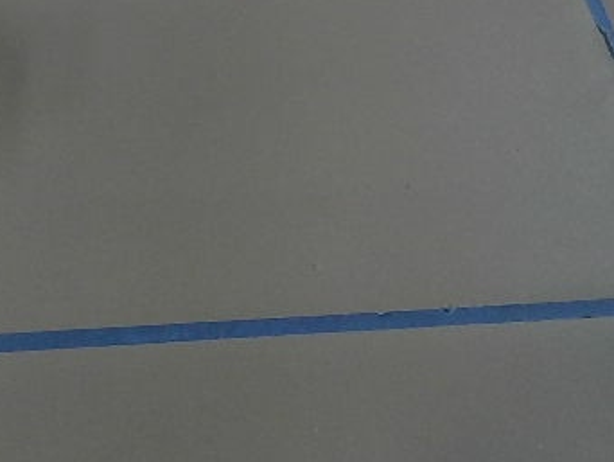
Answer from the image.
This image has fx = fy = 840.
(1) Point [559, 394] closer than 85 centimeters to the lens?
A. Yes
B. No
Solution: A
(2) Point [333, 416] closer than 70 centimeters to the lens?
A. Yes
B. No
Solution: A
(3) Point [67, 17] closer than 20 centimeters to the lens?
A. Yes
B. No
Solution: B
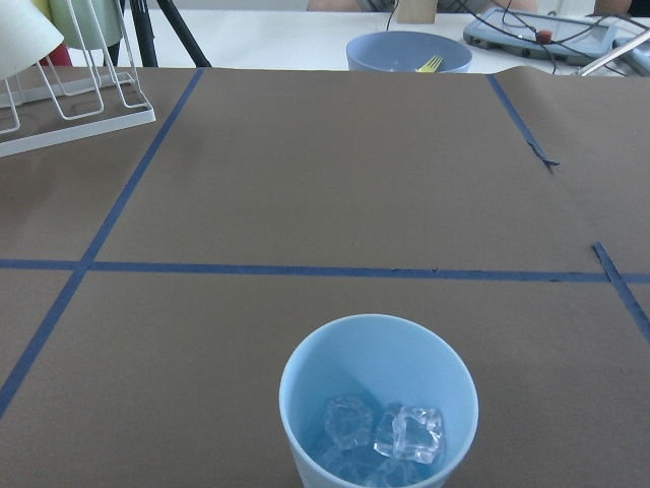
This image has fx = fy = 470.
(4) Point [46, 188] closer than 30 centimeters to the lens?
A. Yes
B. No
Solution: B
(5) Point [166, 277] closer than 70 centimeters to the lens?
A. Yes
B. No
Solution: A
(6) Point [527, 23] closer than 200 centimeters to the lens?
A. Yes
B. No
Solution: A
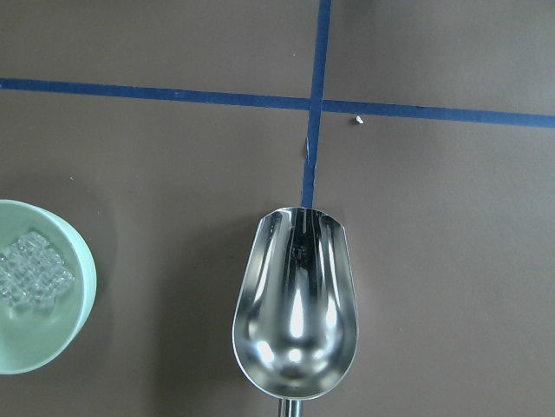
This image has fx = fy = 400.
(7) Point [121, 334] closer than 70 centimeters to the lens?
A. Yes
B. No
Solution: A
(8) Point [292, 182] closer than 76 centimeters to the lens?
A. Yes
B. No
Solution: A
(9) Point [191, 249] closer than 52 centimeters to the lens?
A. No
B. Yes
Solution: B
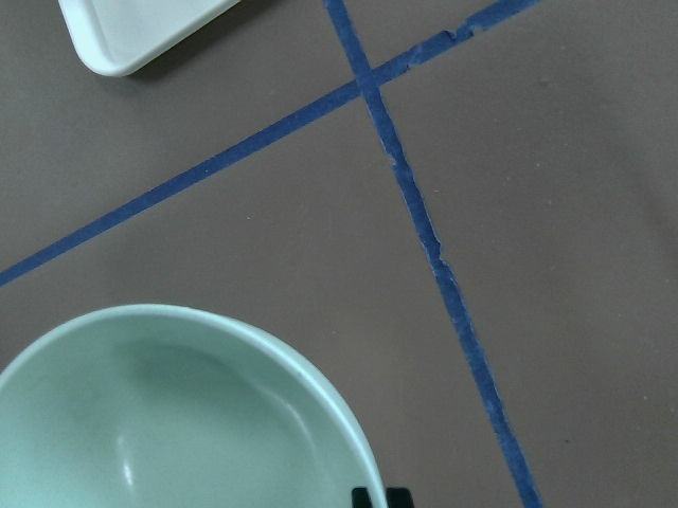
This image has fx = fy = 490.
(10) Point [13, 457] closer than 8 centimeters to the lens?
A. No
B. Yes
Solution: A
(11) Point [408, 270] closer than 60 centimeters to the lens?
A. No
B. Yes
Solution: B
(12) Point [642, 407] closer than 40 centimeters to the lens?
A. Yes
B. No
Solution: A
